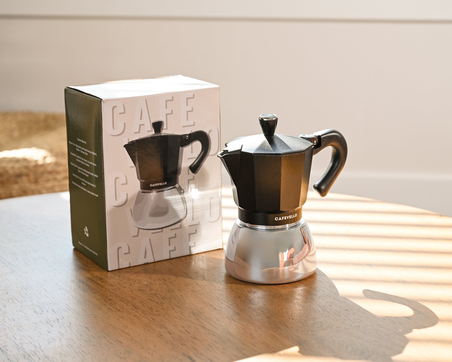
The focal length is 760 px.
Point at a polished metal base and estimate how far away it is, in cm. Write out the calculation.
Pixel: (271, 253)
Opposite edges: (225, 253), (315, 253)
Apparent size = 315 - 225 = 90 px
Real size ~ 10.7 cm
Depth = focal length * real size / apparent size = 760 * 10.7 / 90 = 90.4 cm
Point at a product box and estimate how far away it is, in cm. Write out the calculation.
Pixel: (144, 169)
Opposite edges: (142, 263), (147, 79)
Apparent size = sqrt((147 - 142)**2 + (263 - 79)**2) = 184 px
Real size ~ 22.9 cm
Depth = focal length * real size / apparent size = 760 * 22.9 / 184 = 94.6 cm
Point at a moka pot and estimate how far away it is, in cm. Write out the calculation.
Pixel: (275, 202)
Opposite edges: (261, 283), (276, 116)
Apparent size = sqrt((276 - 261)**2 + (283 - 116)**2) = 168 px
Real size ~ 19.8 cm
Depth = focal length * real size / apparent size = 760 * 19.8 / 168 = 89.6 cm
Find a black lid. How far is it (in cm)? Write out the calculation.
Pixel: (268, 141)
Opposite edges: (226, 144), (311, 143)
Apparent size = sqrt((311 - 226)**2 + (144 - 143)**2) = 85 px
Real size ~ 9.9 cm
Depth = focal length * real size / apparent size = 760 * 9.9 / 85 = 88.5 cm
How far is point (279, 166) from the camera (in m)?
0.880
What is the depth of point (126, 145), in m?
0.925
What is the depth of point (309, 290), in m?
0.903
